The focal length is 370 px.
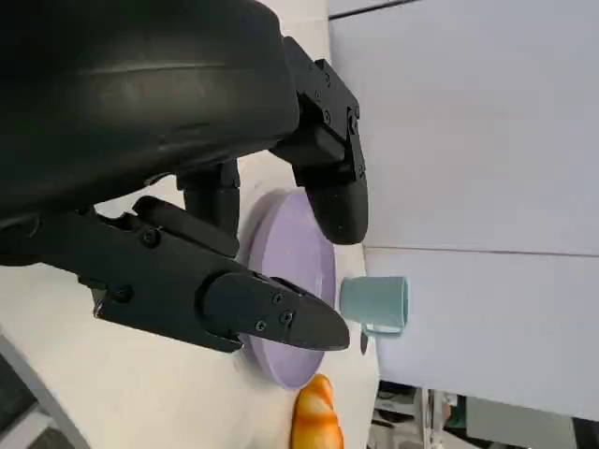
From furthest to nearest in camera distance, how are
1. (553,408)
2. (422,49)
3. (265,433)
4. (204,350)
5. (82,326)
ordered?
1. (553,408)
2. (422,49)
3. (265,433)
4. (204,350)
5. (82,326)

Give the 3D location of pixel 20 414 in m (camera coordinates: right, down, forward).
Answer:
(-0.672, 0.449, 0.862)

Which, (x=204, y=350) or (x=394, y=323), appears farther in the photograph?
(x=394, y=323)

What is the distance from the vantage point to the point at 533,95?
492mm

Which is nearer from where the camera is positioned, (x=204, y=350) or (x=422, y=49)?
(x=204, y=350)

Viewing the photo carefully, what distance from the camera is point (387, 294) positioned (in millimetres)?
557

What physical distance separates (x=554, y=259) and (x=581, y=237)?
0.176 ft

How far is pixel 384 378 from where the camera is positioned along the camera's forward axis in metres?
0.898

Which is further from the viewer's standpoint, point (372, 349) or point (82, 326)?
point (372, 349)

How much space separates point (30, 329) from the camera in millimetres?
161

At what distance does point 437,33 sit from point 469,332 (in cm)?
54.6

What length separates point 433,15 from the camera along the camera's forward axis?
0.493 metres

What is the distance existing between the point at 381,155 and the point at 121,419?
0.528 metres

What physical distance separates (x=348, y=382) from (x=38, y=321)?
564 mm

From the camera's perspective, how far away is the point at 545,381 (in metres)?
0.707

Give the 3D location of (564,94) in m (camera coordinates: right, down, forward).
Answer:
(0.341, -0.174, 0.477)

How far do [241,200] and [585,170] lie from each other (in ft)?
1.597

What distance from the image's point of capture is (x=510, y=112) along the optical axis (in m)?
0.512

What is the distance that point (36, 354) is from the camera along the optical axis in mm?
163

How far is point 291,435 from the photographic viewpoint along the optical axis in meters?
0.416

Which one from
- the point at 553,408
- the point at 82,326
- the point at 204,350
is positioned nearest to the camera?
the point at 82,326

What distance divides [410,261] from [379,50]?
1.230ft

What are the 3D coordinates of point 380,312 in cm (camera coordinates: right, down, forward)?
(11.6, 13.3, 56.3)
